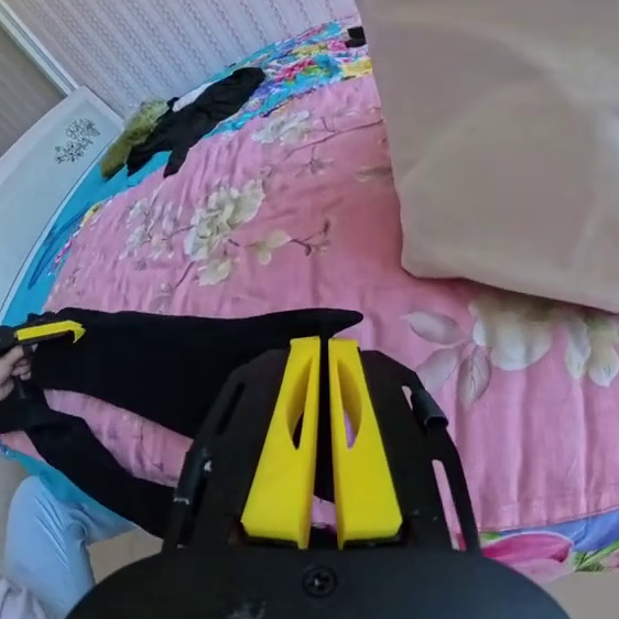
(1) Work out which of the spot at pixel (x=364, y=306) and the spot at pixel (x=434, y=335) is closer to the camera.
Solution: the spot at pixel (x=434, y=335)
(2) Assess if the spot at pixel (x=304, y=585) is at a larger distance from the camera than the spot at pixel (x=508, y=558).
Solution: no
(3) Say how much deeper the spot at pixel (x=565, y=131) sits than the spot at pixel (x=370, y=608). Round it. Spell it out.
Solution: eleven centimetres
(4) Estimate the camera's range to the spot at pixel (x=473, y=122). Round it. Spell it out.
Solution: nineteen centimetres
